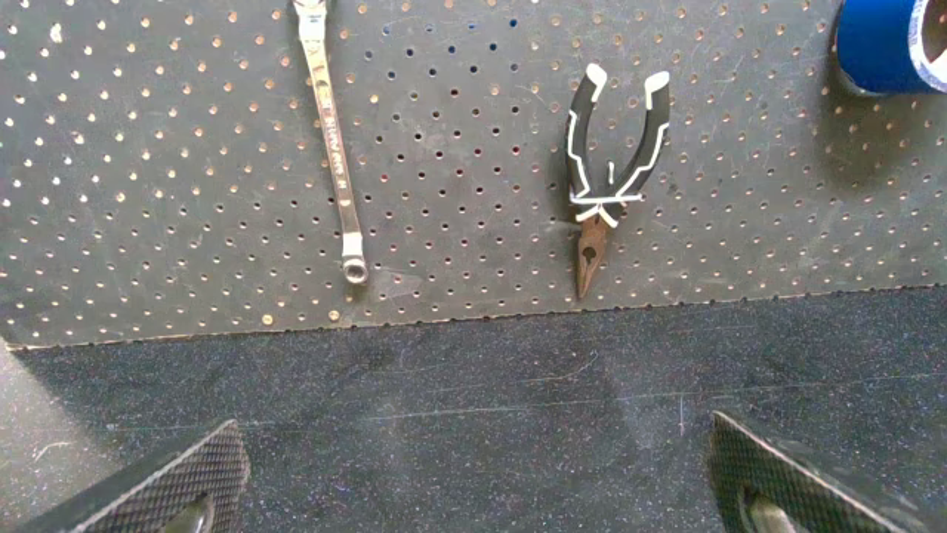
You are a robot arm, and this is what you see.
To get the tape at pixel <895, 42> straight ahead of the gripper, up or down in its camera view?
up
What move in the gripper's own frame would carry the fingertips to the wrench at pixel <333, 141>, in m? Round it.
left: 0.10 / up: 0.01 / forward: 0.24
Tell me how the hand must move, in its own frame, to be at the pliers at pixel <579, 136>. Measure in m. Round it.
right: 0.06 / up: 0.01 / forward: 0.23
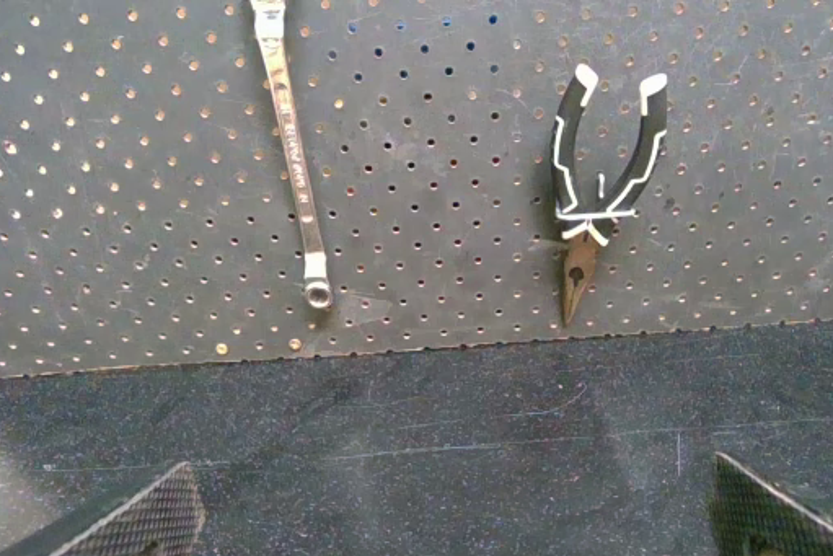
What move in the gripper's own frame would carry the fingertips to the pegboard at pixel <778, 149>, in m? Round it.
right: 0.19 / up: 0.01 / forward: 0.28
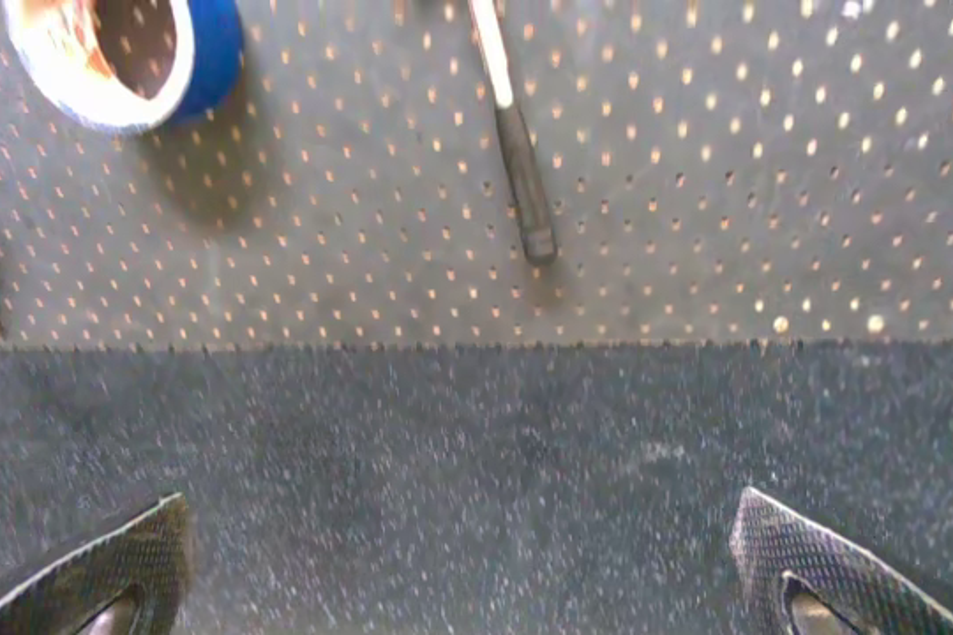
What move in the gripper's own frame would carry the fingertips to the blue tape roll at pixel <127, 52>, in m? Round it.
left: 0.19 / up: 0.06 / forward: 0.27
